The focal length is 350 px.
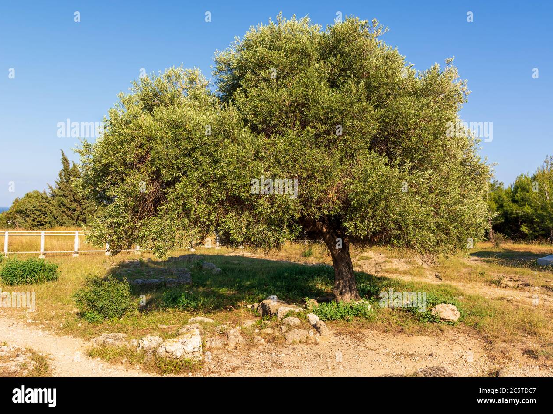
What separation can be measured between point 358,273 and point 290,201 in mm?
13739

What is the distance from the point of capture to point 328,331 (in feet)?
38.5

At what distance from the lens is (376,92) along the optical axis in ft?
39.6

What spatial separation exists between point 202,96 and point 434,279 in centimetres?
1787

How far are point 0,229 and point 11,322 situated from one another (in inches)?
1605

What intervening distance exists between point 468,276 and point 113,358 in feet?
68.5

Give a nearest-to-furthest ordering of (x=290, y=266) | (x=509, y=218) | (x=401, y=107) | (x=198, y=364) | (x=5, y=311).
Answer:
(x=198, y=364) < (x=401, y=107) < (x=5, y=311) < (x=290, y=266) < (x=509, y=218)

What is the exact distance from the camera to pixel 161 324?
12.3 m

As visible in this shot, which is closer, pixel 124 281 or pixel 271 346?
pixel 271 346

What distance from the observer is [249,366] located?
30.0 ft

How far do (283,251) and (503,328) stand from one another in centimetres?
2301

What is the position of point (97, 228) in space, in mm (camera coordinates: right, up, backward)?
(-6142, -741, -11838)

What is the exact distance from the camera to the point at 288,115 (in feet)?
38.0

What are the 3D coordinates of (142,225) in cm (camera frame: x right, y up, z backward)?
(-455, -63, -1169)

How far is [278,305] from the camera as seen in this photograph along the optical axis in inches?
528

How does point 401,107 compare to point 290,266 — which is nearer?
point 401,107

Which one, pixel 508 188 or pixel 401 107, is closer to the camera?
pixel 401 107

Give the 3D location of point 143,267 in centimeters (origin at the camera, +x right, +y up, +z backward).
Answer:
(-962, -438, -2502)

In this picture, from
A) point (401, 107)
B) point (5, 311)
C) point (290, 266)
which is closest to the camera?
point (401, 107)

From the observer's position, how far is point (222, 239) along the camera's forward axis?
40.0ft

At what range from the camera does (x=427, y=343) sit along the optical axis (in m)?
11.1

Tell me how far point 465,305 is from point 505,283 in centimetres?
741

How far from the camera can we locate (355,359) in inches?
384
